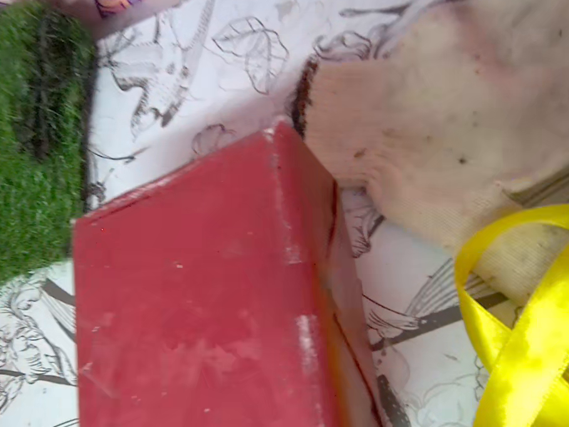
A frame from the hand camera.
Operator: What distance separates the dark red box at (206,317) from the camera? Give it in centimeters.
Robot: Roughly 16.9 cm
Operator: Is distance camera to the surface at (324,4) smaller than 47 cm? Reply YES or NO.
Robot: YES
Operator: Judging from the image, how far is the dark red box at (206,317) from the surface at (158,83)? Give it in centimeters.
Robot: Roughly 21.1 cm
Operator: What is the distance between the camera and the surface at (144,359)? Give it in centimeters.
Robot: Roughly 17.7 cm
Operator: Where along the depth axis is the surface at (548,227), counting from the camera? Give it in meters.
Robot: Roughly 0.198 m
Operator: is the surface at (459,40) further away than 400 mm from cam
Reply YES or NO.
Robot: NO
